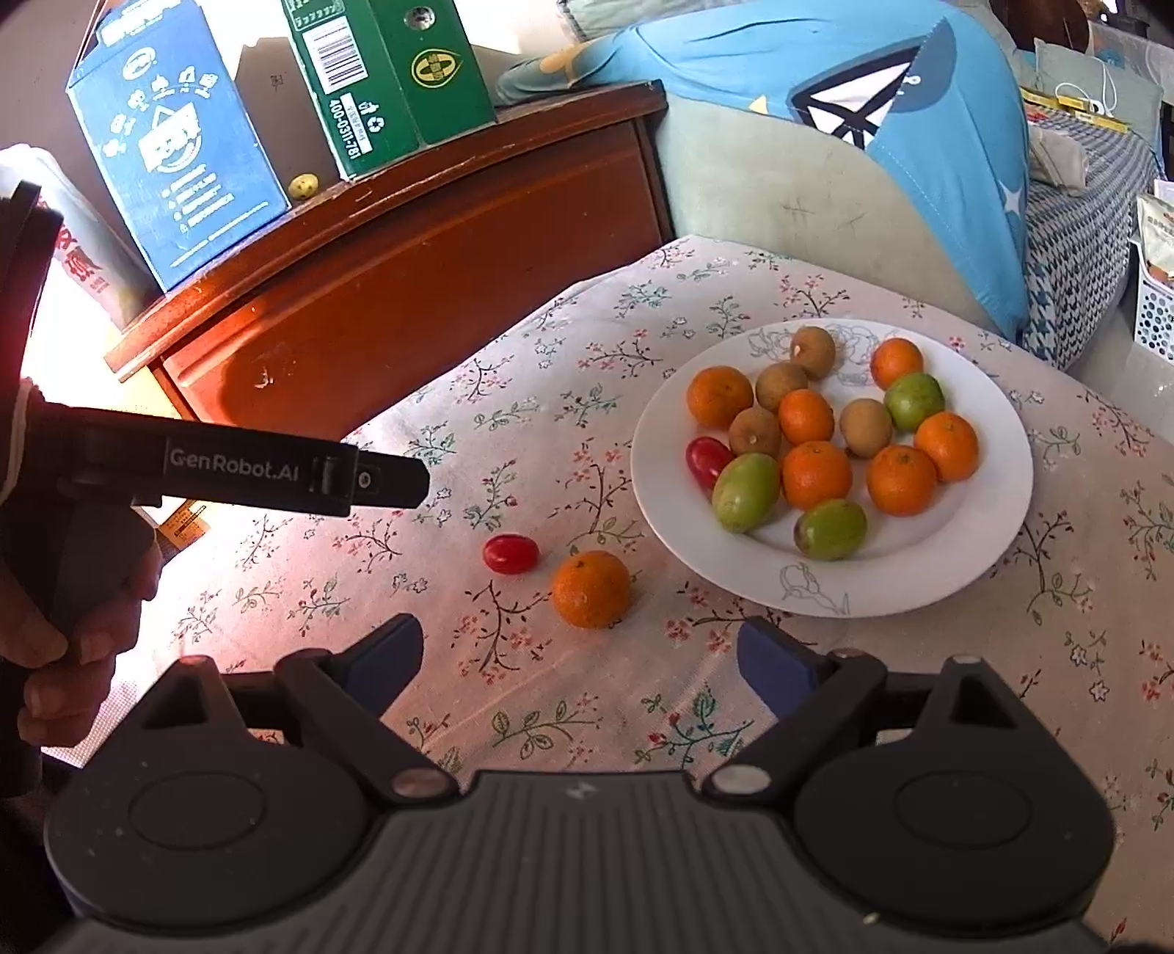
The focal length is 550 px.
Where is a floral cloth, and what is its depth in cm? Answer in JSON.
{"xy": [523, 435], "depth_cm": 33.7}
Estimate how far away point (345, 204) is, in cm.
31.0
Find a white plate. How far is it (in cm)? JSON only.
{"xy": [910, 561], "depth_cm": 18.8}
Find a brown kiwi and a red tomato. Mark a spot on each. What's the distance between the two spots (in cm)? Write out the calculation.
Brown kiwi: at (756, 432), depth ≈ 24.3 cm
Red tomato: at (511, 555), depth ≈ 25.5 cm
Offset across the image ≈ 12.7 cm
Depth offset = 25.5 − 24.3 = 1.2 cm
Total distance = √(offset across the image² + depth offset²) = √(12.7² + 1.2²) = 12.8 cm
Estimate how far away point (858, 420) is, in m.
0.229
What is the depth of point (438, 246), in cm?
37.5
